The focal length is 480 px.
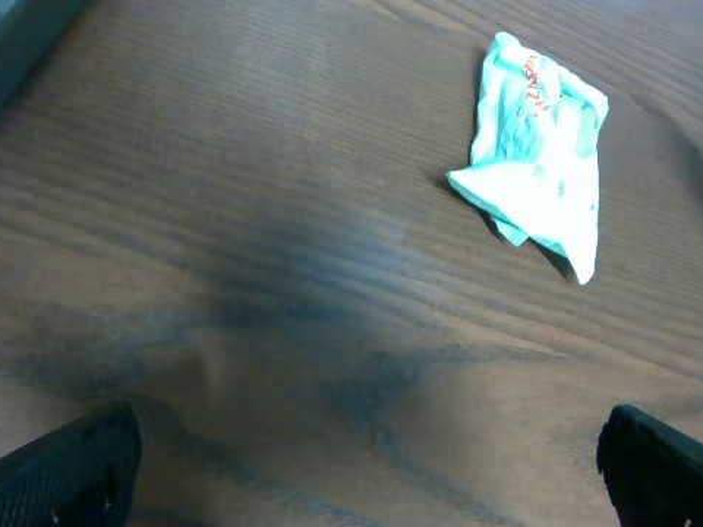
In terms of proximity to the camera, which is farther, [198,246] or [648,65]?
[648,65]

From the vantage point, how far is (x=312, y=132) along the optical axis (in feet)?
0.727

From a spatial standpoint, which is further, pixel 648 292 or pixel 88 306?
pixel 648 292

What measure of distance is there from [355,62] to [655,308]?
0.202 meters

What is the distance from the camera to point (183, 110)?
8.15 inches

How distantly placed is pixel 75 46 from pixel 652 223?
0.995 ft

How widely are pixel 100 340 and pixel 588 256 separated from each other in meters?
0.206

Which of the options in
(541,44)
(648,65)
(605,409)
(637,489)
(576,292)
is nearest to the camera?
(637,489)

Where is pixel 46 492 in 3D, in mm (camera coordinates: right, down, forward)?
(-46, 34, 72)

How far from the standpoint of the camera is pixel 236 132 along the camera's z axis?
0.691 feet

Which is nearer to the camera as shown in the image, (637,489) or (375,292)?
(637,489)

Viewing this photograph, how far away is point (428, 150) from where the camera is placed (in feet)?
0.780

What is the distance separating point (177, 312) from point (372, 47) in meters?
0.172

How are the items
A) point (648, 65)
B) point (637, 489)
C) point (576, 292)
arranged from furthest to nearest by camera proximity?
1. point (648, 65)
2. point (576, 292)
3. point (637, 489)

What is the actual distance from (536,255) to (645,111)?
15.6 cm

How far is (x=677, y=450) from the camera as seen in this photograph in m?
0.071

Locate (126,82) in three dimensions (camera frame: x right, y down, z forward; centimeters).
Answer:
(-9.5, -7.7, 20.4)

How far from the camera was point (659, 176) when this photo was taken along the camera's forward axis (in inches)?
11.12

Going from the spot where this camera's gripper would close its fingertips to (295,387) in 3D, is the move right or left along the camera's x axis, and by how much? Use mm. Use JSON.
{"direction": "left", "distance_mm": 23}

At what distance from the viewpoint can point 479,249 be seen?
22.4cm

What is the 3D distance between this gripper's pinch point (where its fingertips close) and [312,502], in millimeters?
85

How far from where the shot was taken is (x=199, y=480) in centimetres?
15.7

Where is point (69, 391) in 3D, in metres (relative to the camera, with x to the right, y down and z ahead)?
(-0.091, 0.042, 0.156)

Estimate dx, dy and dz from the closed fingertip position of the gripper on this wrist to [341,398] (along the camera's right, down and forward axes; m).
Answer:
(-0.006, 0.017, 0.084)

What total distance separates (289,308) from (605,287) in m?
0.162

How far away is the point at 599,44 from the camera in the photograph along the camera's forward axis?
317 millimetres

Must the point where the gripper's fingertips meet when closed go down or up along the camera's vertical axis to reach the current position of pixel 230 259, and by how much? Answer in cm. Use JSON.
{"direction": "up", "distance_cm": 3.5}
